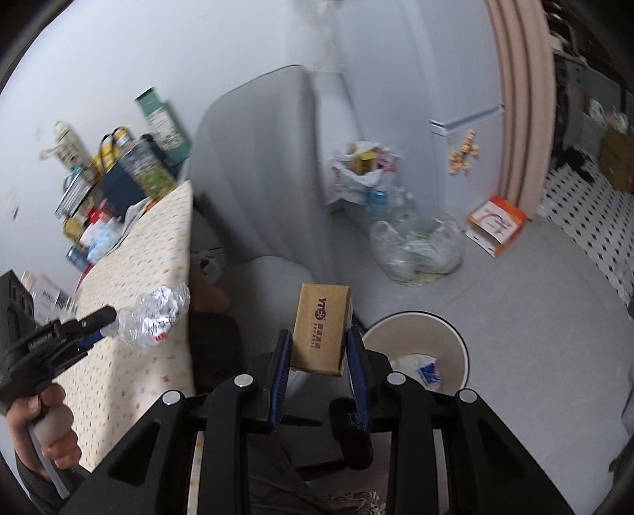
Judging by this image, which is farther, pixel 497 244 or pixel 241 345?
pixel 497 244

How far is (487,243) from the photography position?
0.885 metres

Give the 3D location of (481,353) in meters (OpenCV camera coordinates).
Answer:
(0.592, 0.295, 0.699)

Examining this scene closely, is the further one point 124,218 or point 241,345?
point 124,218

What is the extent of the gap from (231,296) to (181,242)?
1.009 feet

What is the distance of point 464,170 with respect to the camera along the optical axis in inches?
28.76

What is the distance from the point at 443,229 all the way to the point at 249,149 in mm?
651

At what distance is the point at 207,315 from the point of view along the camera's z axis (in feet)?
1.766

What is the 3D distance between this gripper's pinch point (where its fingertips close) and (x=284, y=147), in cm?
28.8

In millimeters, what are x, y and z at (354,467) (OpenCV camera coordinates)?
(124, 651, 611)

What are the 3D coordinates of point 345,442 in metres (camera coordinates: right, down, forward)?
(0.095, 0.570, 0.664)

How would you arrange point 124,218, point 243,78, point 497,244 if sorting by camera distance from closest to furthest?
point 124,218 < point 243,78 < point 497,244

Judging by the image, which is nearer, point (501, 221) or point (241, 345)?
point (241, 345)

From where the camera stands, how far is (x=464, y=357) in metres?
0.380

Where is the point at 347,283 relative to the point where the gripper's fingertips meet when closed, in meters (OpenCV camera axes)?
(0.134, 0.016, 0.948)

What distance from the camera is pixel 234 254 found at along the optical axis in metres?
0.725

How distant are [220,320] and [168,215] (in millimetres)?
277

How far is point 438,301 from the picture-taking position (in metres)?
0.878

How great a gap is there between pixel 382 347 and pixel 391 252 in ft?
1.409

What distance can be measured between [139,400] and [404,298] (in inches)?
36.81

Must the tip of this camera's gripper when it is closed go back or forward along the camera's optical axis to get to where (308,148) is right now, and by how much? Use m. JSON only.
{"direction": "forward", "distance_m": 0.170}

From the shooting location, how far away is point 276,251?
681 mm

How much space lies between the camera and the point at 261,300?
0.616 metres

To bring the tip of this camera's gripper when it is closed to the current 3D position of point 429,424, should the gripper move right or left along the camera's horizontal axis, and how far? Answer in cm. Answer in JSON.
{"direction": "right", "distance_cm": 3.0}

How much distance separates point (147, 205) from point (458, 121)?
1.022 metres

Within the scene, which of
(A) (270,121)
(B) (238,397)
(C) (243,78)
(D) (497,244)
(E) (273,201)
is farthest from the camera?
(D) (497,244)

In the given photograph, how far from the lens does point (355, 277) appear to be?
1.081 meters
